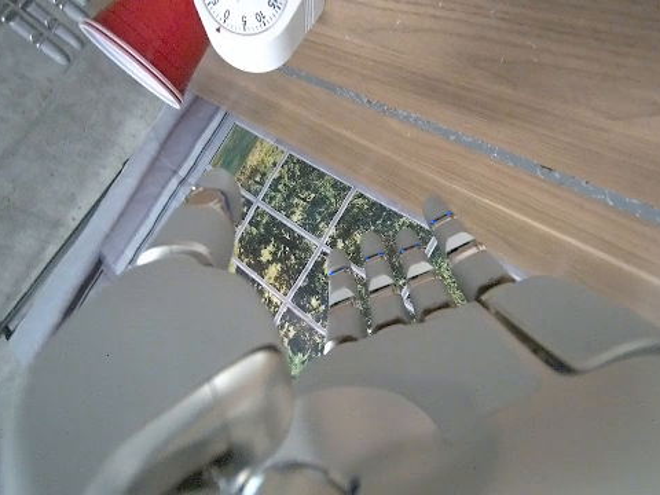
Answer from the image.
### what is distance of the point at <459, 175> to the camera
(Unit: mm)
about 360 millimetres

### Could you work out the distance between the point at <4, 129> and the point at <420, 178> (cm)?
about 87.8 centimetres

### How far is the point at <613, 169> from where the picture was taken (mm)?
about 211 millimetres

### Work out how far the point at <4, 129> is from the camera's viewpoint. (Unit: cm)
about 73.2 centimetres

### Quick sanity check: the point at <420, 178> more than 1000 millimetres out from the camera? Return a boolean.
false

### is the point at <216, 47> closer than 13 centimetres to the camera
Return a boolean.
false

